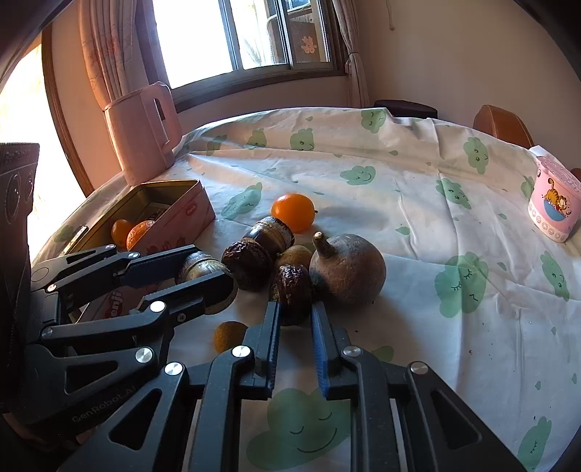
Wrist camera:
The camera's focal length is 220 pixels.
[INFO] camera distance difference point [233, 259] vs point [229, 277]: 2.9 cm.
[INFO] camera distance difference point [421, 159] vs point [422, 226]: 8.3 cm.
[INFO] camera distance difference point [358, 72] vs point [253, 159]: 122.5 cm.
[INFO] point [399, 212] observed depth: 20.0 cm.
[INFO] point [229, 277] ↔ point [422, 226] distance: 17.1 cm.
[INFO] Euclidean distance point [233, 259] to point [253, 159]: 24.7 cm.
